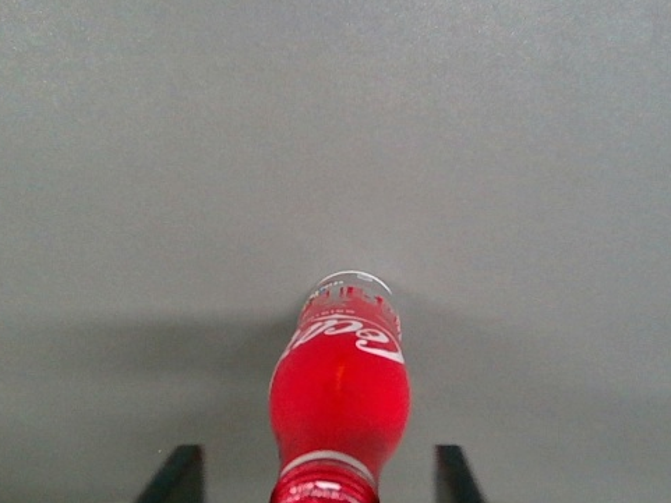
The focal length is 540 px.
what depth is the spot at (615, 477) at
31.1 centimeters

How far off is the spot at (430, 261) from whoever took this picture?
29.4 centimeters

Estimate how far from the lens the spot at (62, 356) is.
31.4 centimeters

